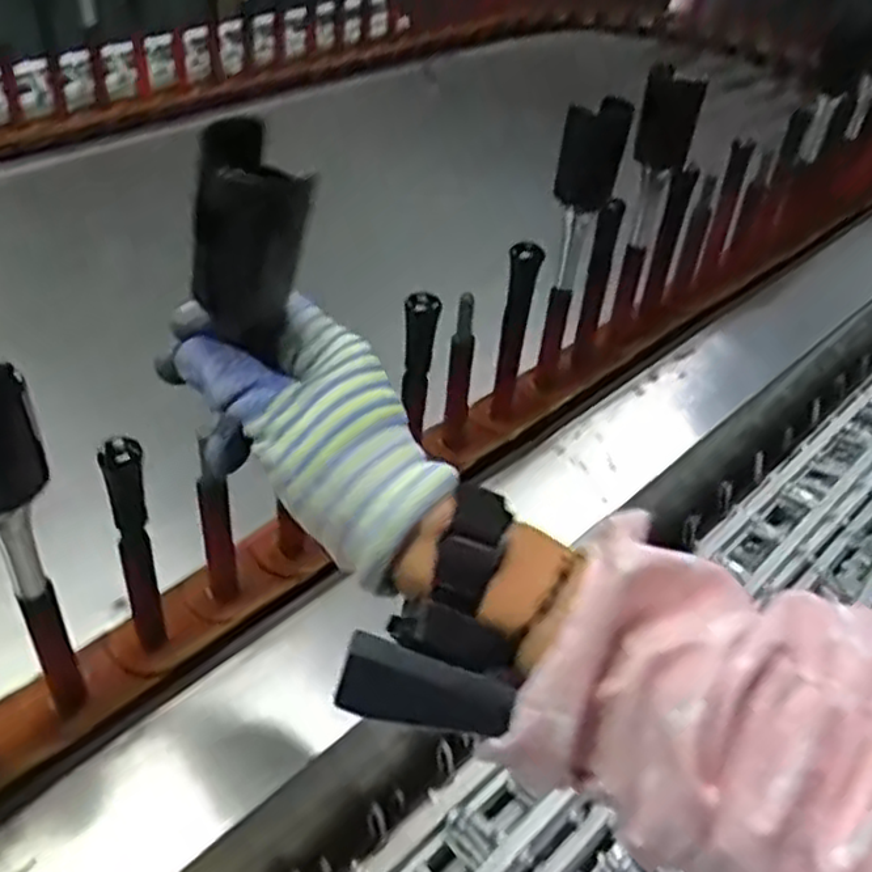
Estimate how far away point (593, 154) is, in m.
0.60
